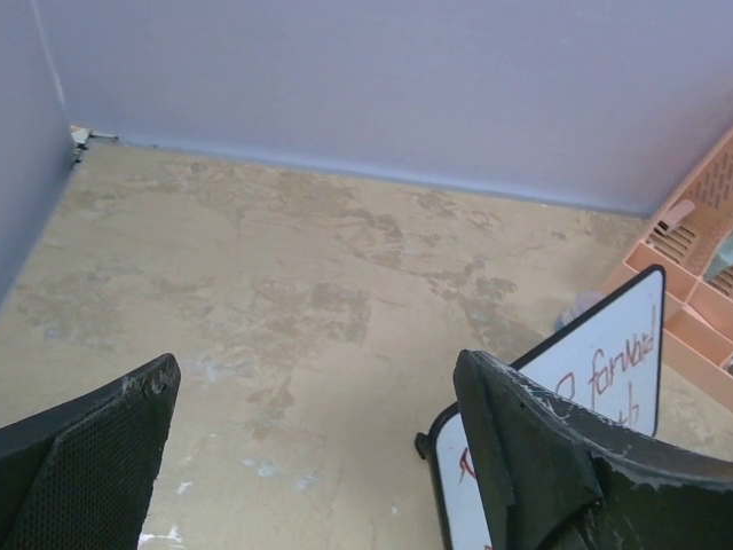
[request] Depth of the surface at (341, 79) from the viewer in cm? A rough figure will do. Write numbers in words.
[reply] sixty-six centimetres
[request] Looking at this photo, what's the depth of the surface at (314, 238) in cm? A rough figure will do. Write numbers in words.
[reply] sixty-five centimetres
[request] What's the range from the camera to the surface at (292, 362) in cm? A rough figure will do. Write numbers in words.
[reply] fifty-three centimetres
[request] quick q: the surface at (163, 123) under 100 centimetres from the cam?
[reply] yes
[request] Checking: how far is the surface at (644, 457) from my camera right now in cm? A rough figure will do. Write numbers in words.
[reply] seven centimetres
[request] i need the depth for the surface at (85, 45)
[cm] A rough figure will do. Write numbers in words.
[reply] sixty-one centimetres
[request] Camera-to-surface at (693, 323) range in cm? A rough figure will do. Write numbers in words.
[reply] sixty-two centimetres
